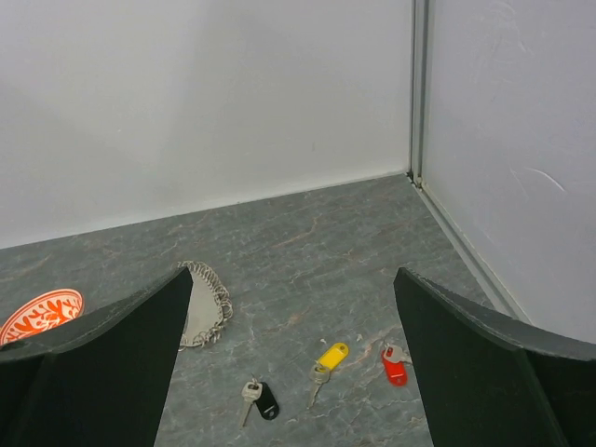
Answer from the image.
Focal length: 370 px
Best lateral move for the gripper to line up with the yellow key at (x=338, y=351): right.
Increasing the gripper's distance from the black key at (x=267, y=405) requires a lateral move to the right.
